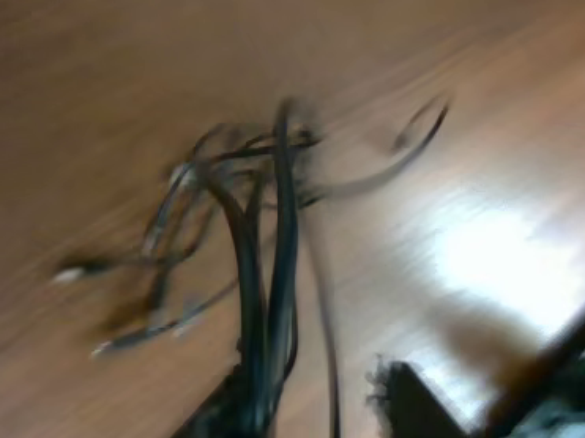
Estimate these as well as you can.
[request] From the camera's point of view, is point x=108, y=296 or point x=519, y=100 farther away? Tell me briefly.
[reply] Point x=519, y=100 is farther.
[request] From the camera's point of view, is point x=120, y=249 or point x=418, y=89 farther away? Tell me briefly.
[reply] Point x=418, y=89 is farther.
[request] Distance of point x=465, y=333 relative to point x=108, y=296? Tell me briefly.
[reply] Roughly 31.9 cm.
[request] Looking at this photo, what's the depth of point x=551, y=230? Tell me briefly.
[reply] Roughly 51.9 cm.
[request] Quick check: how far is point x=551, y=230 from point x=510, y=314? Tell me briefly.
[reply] Straight line: 10.1 cm.
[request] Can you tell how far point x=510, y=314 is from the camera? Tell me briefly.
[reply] Depth: 50.0 cm.
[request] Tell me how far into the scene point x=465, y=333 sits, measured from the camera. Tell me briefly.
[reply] Its depth is about 48.1 cm.
